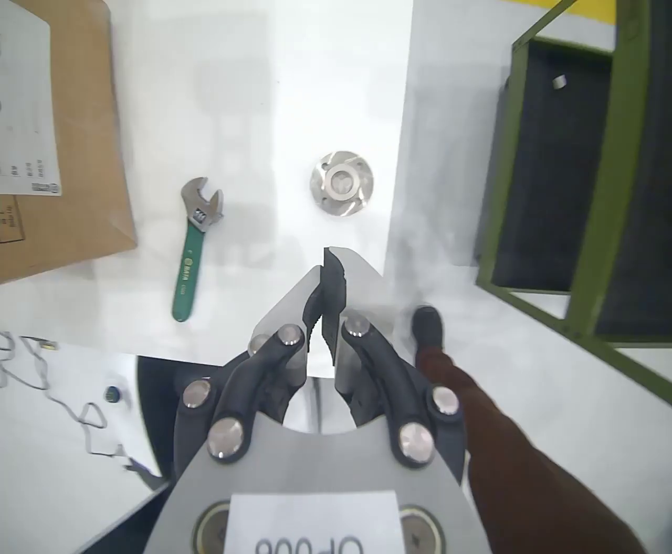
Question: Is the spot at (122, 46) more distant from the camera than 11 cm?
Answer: Yes

